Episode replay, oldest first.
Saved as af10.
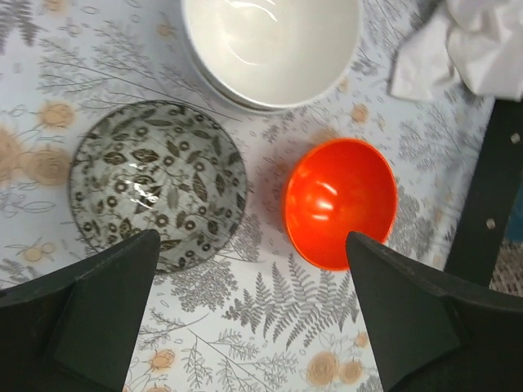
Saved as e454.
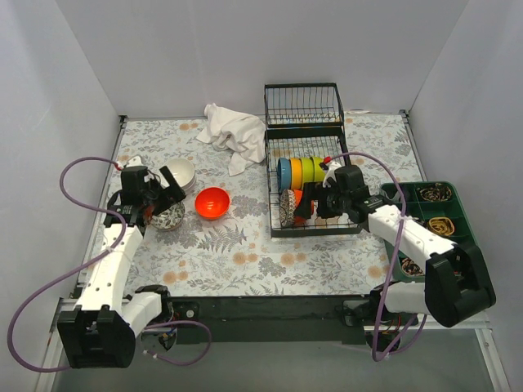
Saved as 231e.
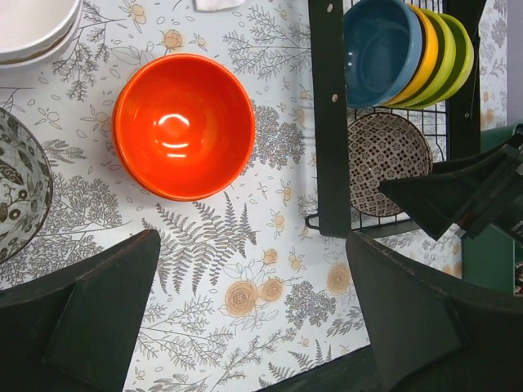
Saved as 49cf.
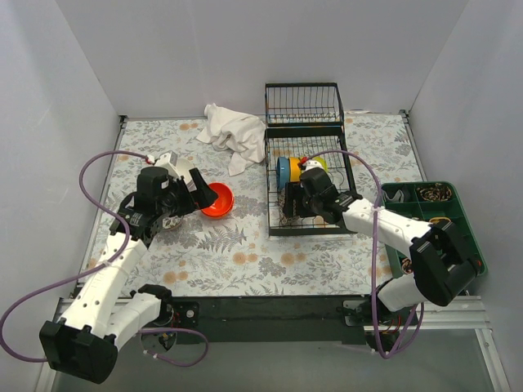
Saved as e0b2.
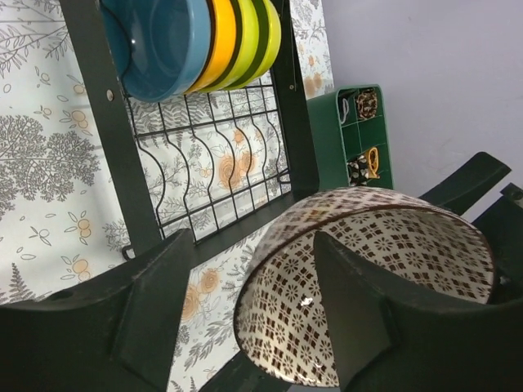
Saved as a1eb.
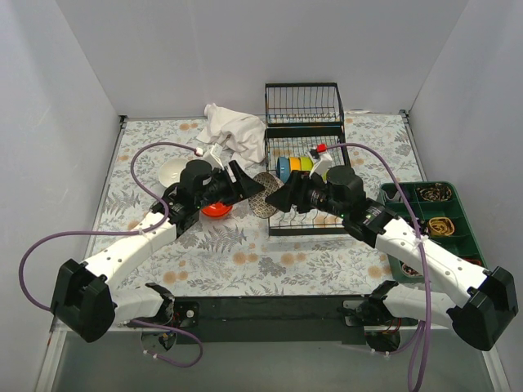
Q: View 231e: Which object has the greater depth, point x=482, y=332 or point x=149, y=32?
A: point x=149, y=32
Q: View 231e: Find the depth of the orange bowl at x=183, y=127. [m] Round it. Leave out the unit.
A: 0.29
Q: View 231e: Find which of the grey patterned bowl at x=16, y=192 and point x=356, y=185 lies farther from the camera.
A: point x=356, y=185
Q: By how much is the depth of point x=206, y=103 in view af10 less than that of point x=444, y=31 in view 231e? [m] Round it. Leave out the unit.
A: 0.07
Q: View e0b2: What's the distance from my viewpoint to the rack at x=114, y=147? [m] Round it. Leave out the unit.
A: 0.26
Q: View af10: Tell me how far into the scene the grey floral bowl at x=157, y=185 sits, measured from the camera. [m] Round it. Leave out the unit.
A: 0.26
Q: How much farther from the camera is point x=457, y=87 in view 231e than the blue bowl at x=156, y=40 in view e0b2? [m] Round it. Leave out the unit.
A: 0.09
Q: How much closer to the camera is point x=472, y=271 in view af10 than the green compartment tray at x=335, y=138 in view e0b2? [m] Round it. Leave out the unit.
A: 0.18
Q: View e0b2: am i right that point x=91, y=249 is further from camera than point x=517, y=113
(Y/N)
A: N.
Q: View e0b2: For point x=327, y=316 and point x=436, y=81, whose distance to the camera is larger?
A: point x=436, y=81
